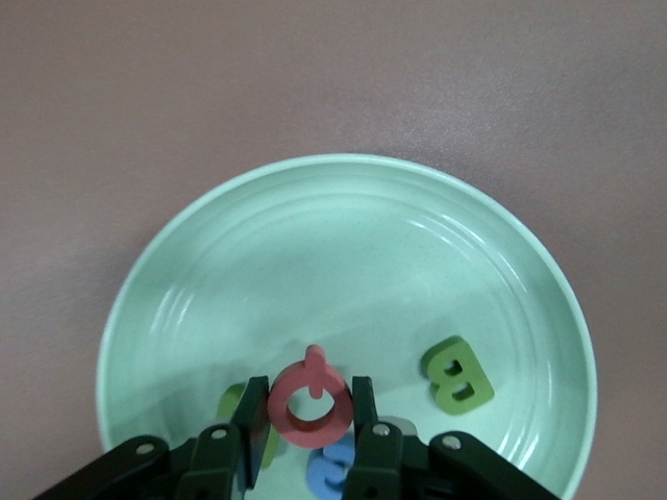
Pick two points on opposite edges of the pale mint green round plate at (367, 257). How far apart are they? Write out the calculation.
Physical size ≈ 17.6 cm
Edges: (122, 289), (588, 340)
Apparent size = √((588 - 122)² + (340 - 289)²) = 469 px
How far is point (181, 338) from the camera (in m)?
0.177
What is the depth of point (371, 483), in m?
0.087
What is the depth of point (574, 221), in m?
0.171
